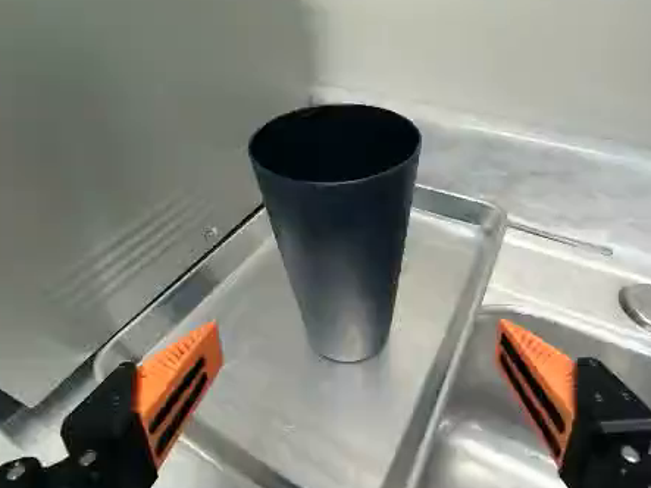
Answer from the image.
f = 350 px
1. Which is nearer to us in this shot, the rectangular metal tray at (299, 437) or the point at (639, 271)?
The rectangular metal tray at (299, 437)
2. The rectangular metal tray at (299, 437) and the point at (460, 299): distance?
About 17.0 centimeters
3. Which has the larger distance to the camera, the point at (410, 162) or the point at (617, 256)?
The point at (617, 256)
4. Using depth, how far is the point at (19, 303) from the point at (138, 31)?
About 16.6 centimeters
